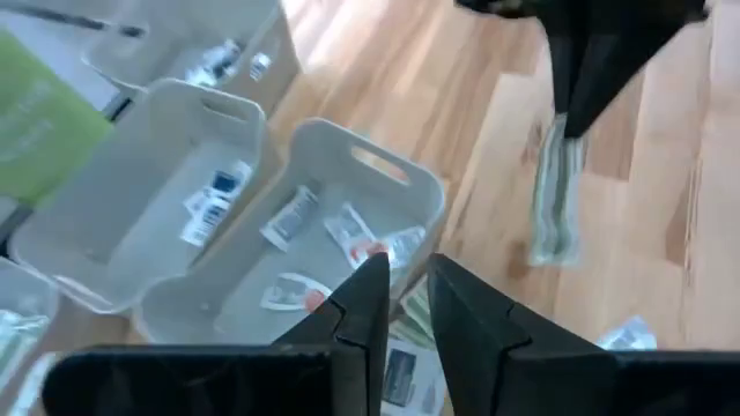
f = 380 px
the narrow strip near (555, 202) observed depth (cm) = 21.2
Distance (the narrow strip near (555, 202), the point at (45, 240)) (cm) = 38.7
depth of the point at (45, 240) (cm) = 30.6
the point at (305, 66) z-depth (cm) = 45.0
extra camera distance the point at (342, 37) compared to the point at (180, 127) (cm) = 8.1
